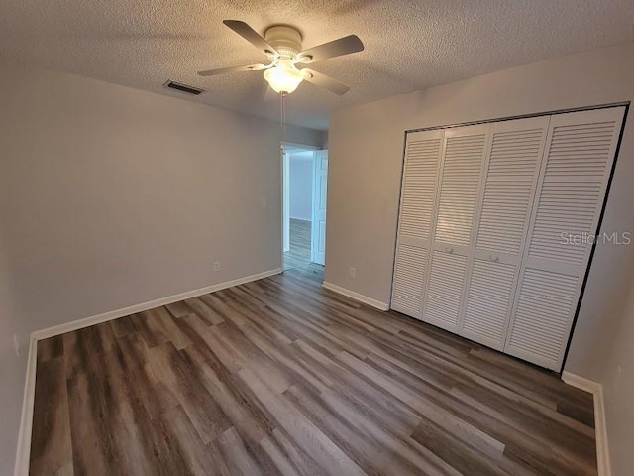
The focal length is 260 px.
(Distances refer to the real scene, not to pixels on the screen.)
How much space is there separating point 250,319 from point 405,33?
8.80 feet

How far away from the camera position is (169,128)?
9.16 ft

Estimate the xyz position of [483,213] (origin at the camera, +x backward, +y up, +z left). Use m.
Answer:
(-2.23, 0.21, -1.41)

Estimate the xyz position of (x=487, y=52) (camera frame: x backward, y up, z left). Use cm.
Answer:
(-174, 122, -112)

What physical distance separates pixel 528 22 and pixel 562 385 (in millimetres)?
2378

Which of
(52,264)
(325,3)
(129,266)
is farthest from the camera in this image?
(129,266)

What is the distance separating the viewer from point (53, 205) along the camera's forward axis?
2.25 metres

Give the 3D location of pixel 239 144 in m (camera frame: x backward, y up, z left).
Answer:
(-3.37, 1.19, 0.99)

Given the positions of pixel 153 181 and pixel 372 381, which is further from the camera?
pixel 153 181

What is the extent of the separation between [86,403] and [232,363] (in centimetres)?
89

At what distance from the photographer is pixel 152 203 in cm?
279

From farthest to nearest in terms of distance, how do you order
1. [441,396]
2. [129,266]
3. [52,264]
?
[129,266] → [52,264] → [441,396]

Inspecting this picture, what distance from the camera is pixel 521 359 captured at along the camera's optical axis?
7.15 ft

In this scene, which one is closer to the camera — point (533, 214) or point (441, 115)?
point (533, 214)

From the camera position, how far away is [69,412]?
1600mm

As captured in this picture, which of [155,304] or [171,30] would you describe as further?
[155,304]

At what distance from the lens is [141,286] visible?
9.35 ft

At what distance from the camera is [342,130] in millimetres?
3152

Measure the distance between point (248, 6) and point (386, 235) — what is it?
2.24 metres

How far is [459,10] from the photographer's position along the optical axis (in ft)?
4.39

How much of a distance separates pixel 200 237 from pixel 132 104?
149cm

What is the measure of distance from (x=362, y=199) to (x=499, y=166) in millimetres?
1352

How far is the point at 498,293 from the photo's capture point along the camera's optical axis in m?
2.23
